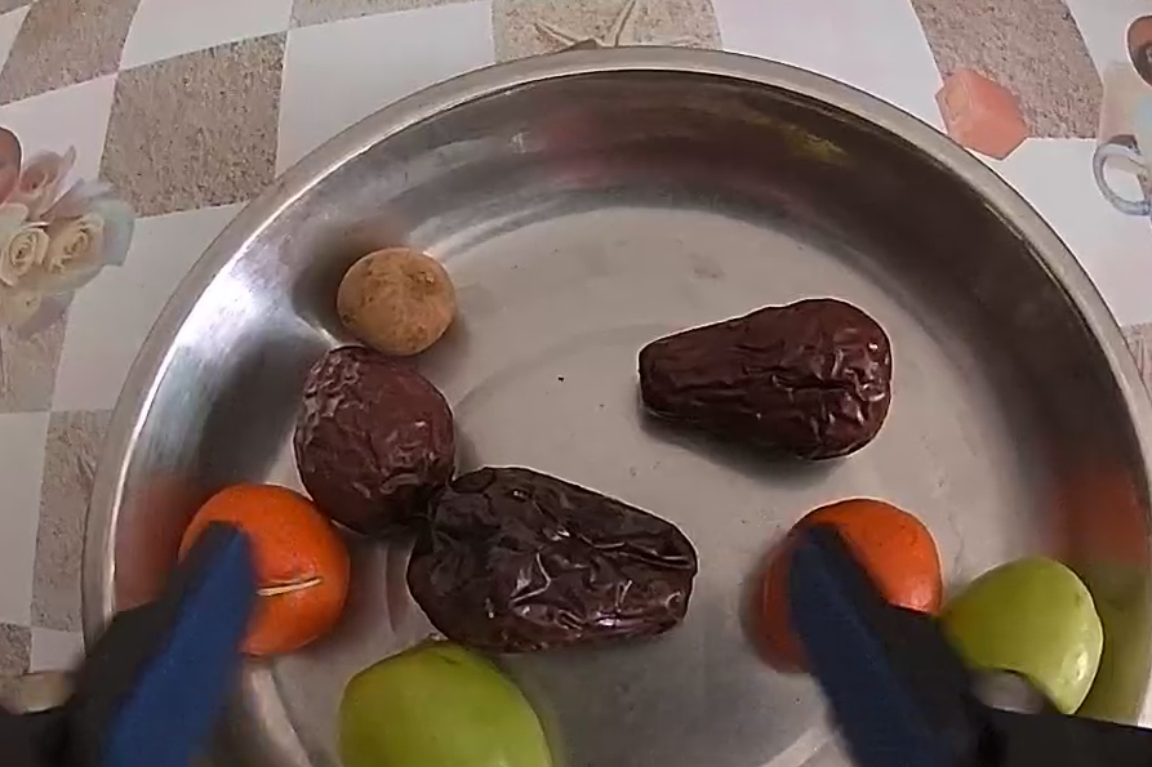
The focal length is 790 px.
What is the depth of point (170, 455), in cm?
16.3
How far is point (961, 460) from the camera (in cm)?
16.6
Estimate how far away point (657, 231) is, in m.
0.198
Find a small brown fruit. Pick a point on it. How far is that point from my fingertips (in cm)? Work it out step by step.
Where the fingertips would meet: at (521, 539), depth: about 12.9 cm
Small brown fruit: at (392, 293), depth: about 17.6 cm
Ahead = object depth - fingertip depth = 17.6 - 12.9 = 4.7 cm
Right of the fingertips: about -2.8 cm
Down from the fingertips: about -4.3 cm
Total distance = sqrt(ahead^2 + right^2 + down^2) = sqrt(4.7^2 + (-2.8)^2 + (-4.3)^2) = 7.0 cm
